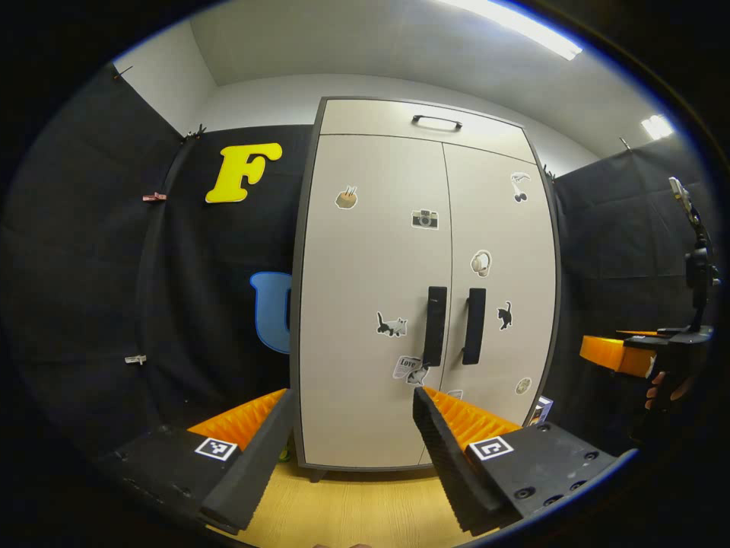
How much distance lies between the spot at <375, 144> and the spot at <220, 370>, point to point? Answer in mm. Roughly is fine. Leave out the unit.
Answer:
906
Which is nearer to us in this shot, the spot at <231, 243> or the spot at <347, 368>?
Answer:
spot at <347, 368>
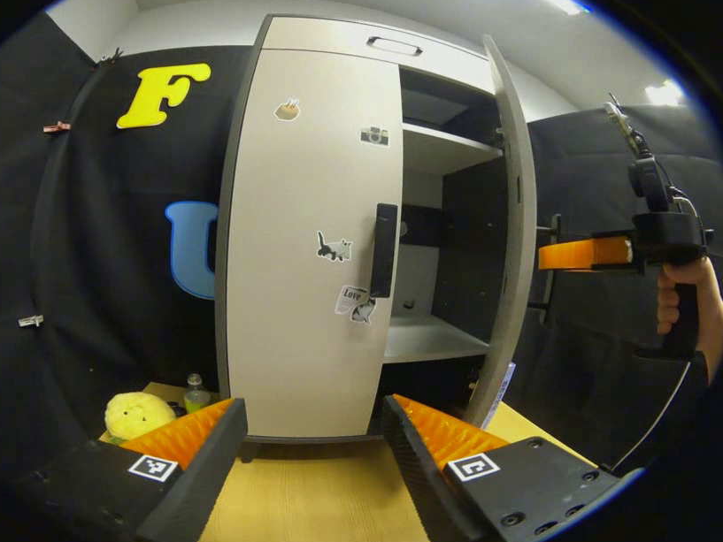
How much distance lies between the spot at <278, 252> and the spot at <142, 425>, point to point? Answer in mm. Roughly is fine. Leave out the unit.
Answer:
531
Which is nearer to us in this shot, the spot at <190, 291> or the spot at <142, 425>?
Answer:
spot at <142, 425>
